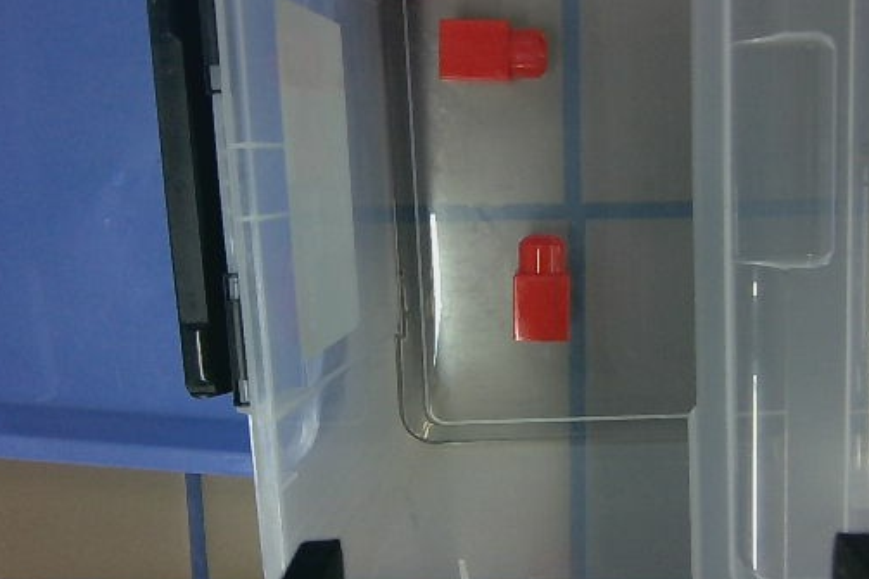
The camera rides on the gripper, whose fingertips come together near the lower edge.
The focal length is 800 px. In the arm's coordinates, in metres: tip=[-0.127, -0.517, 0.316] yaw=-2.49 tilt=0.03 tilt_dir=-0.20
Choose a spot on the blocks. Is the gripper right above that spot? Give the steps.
Blocks: pixel (541, 287)
Where the gripper would land: (556, 323)
Gap right in the picture: about -0.008 m
Gap up in the picture: about 0.020 m
Picture right, in the arm's axes = (cos(yaw), sin(yaw)) = (cos(-2.49), sin(-2.49)) = (-0.795, -0.606)
Picture up, in the arm's axes = (-sin(yaw), cos(yaw)) = (0.606, -0.795)
Move = gap right * picture right + gap up * picture up = -0.008 * (-0.795, -0.606) + 0.020 * (0.606, -0.795) = (0.018, -0.011) m
New position = tip + move = (-0.127, -0.517) + (0.018, -0.011) = (-0.109, -0.528) m
Distance to move = sqrt(0.018^2 + (-0.011)^2) = 0.021 m
Lined up (within 0.02 m)? 0.021 >= 0.02, so no
